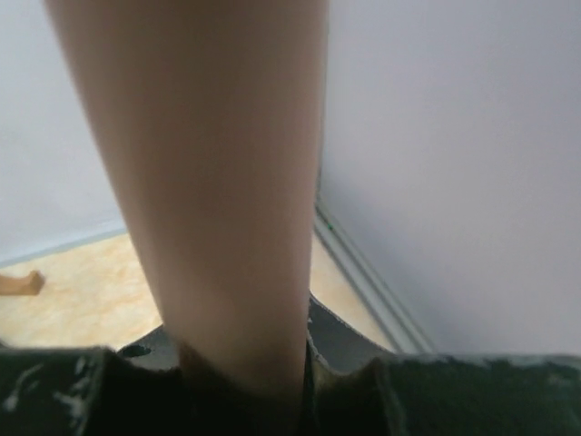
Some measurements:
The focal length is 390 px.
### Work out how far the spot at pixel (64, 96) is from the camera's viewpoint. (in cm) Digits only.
48

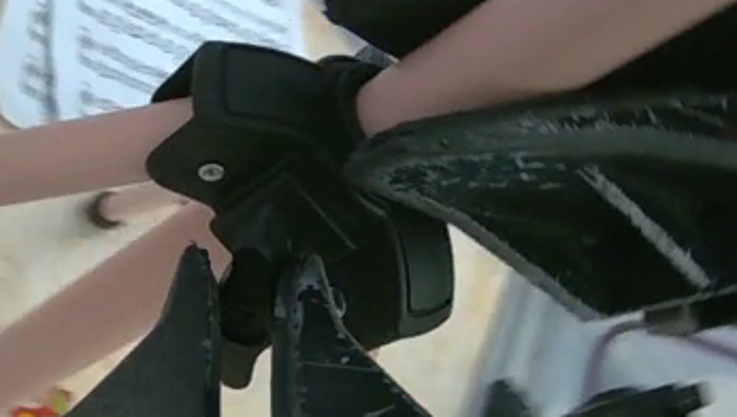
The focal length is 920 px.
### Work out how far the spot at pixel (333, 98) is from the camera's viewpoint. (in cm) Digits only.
15

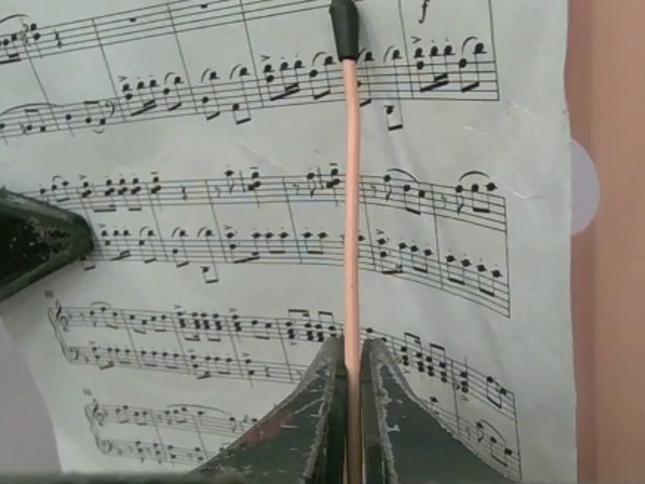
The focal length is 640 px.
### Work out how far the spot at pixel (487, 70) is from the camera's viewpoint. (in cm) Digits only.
12

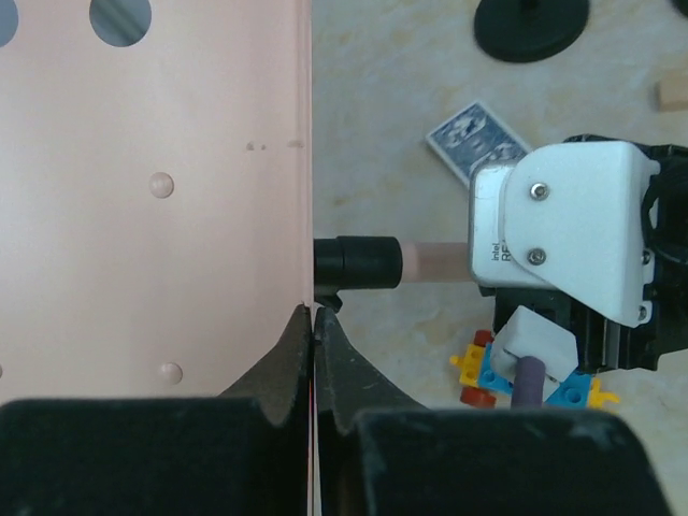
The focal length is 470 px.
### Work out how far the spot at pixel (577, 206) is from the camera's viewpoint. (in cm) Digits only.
14

